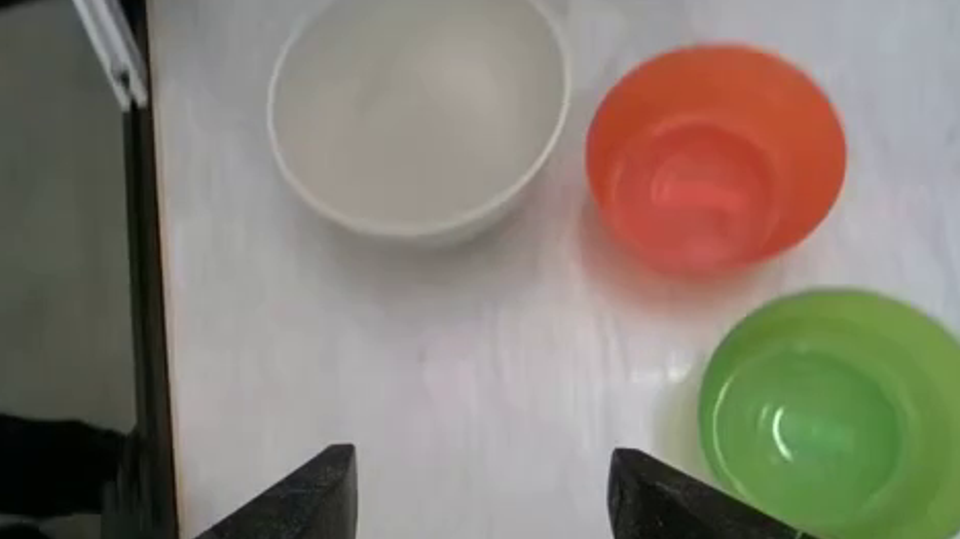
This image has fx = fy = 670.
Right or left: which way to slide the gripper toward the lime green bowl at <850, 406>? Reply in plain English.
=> I'd say right.
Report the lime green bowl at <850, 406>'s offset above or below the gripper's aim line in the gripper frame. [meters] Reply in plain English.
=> Go 0.078 m down.
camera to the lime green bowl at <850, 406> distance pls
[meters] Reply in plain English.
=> 0.322 m from the camera.
